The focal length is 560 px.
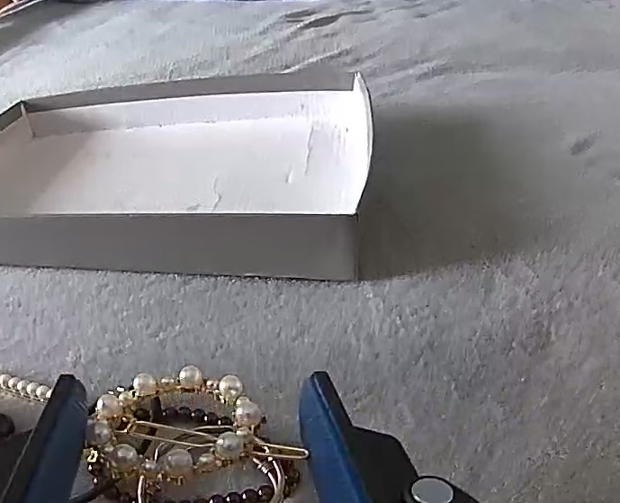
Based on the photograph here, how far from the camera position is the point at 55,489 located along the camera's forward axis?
0.084m

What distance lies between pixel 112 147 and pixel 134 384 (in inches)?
10.02

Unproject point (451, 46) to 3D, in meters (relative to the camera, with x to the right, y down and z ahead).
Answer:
(0.161, -0.219, 0.563)

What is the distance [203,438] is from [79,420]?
95 mm

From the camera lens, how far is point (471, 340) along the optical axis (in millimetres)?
229

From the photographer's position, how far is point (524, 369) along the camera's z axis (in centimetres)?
21.4

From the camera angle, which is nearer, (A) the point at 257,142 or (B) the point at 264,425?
(B) the point at 264,425

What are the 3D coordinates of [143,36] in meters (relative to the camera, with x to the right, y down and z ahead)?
(-0.217, -0.296, 0.691)

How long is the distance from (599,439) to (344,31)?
1.817 ft

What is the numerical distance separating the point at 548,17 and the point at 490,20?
0.339ft

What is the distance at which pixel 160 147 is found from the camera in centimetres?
39.6

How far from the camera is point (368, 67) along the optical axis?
51.7cm

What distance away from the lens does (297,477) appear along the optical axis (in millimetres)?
180

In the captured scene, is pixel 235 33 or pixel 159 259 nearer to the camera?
pixel 159 259

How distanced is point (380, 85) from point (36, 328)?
14.12 inches

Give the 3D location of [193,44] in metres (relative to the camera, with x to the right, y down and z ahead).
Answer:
(-0.130, -0.247, 0.616)

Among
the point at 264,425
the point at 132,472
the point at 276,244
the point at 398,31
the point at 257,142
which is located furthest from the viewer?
the point at 398,31

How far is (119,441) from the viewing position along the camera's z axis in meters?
0.188

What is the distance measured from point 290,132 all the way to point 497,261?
188 millimetres

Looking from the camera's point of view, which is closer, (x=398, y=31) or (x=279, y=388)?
(x=279, y=388)

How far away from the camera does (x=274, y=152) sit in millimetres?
373

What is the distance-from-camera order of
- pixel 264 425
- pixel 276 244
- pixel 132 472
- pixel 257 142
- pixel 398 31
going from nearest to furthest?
pixel 132 472 < pixel 264 425 < pixel 276 244 < pixel 257 142 < pixel 398 31

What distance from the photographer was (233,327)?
0.796 feet
